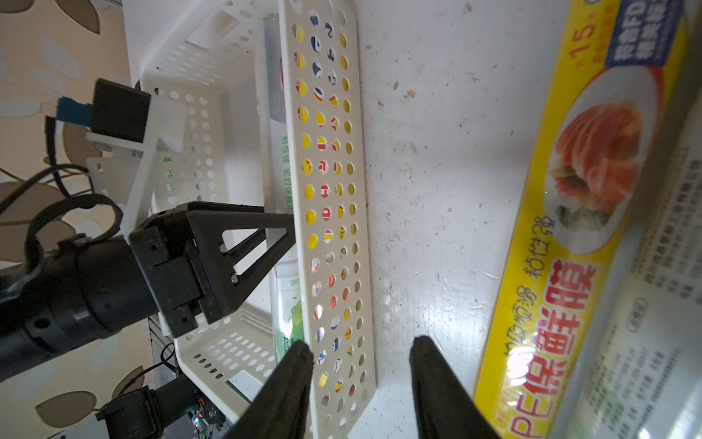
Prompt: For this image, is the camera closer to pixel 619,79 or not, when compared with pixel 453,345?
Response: yes

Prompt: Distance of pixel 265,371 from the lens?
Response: 0.278 meters

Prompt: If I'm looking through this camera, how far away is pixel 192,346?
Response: 0.311 meters

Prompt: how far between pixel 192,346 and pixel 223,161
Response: 0.225 meters

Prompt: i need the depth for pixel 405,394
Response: 0.208 meters

